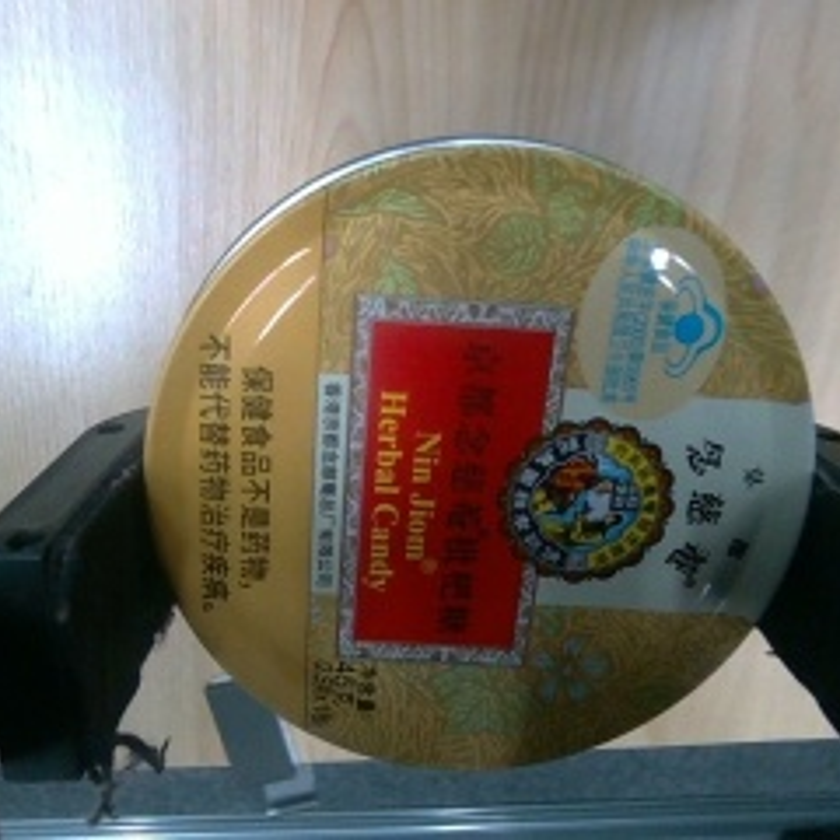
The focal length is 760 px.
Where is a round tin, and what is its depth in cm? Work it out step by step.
Position in the image: (481, 449)
Edge pixels: (189, 313), (765, 601)
Span in pixels = sqrt((765 - 189)**2 + (601 - 313)**2) = 644 px
Real span ~ 6.5 cm
Depth = focal length * real span / span in pixels = 760 * 6.5 / 644 = 7.7 cm
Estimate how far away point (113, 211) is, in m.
0.208
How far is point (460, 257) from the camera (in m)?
0.067
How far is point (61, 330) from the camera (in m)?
0.217
